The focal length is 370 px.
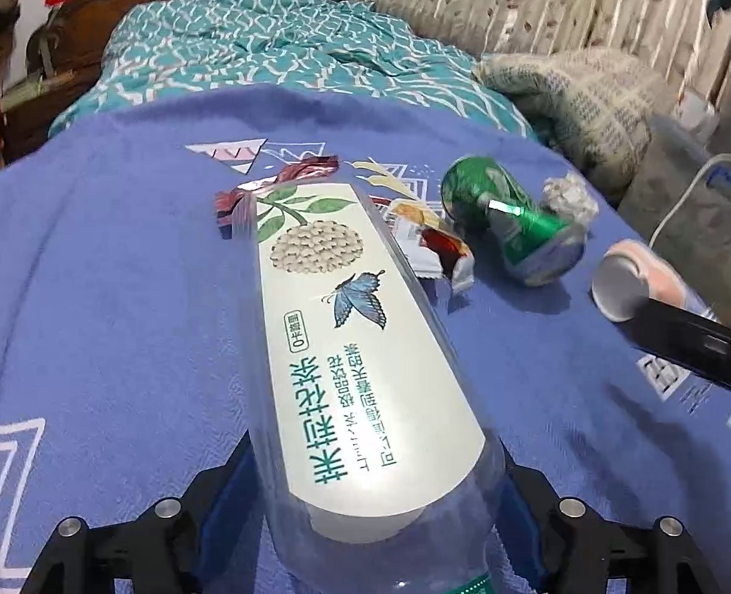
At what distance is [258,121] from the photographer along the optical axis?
0.376 meters

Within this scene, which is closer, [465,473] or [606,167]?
[465,473]

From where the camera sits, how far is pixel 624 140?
536 millimetres

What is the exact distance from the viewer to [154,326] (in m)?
0.152

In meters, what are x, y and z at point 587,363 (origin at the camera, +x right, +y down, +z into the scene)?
(0.136, 0.037, 0.192)

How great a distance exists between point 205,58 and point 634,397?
1.104 meters

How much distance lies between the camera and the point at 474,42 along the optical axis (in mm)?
1324

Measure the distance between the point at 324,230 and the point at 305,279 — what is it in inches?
1.04

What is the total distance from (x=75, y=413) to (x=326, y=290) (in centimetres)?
11.8

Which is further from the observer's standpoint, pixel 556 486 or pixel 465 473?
pixel 556 486

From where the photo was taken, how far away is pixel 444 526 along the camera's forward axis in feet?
0.227

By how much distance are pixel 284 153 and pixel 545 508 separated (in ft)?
1.126

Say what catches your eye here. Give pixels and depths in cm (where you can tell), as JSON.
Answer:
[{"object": "clear plastic bottle", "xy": [357, 363]}, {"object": "grey knitted throw", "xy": [590, 105], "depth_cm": 53.8}, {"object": "teal patterned bedcover", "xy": [274, 58], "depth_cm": 77.5}, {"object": "blue blanket", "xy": [82, 302], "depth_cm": 15.2}]

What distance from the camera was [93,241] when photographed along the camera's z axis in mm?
188

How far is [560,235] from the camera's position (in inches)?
7.47

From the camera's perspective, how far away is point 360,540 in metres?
0.068

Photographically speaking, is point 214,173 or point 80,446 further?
point 214,173

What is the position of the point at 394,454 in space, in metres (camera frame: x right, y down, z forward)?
(0.007, 0.036, 0.078)
